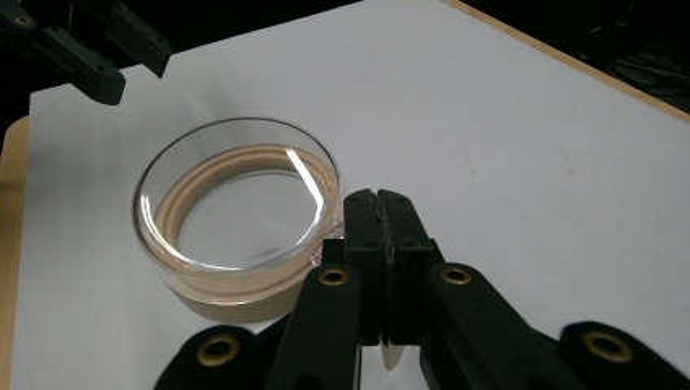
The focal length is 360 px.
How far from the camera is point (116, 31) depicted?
227mm

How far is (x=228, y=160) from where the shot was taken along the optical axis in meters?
0.165

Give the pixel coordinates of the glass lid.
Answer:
[236, 205]

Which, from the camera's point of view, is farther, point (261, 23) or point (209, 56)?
point (261, 23)

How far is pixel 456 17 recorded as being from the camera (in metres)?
0.445

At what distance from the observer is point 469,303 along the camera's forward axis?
0.062 metres

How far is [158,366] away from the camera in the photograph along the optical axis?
0.195 m

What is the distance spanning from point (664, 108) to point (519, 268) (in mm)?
231

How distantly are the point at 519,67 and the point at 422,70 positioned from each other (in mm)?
100

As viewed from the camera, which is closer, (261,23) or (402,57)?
(402,57)

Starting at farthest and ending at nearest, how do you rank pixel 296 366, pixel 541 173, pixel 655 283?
pixel 541 173 → pixel 655 283 → pixel 296 366

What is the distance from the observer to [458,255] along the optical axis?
0.227 meters

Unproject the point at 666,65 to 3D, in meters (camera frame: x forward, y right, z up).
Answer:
(1.419, 1.298, 0.520)

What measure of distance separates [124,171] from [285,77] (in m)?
0.181

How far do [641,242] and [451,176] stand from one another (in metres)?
0.127

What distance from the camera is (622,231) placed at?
233 mm

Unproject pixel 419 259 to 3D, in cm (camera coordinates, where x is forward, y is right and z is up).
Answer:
(7.7, 1.6, -1.4)

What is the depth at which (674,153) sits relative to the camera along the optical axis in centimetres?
27.5
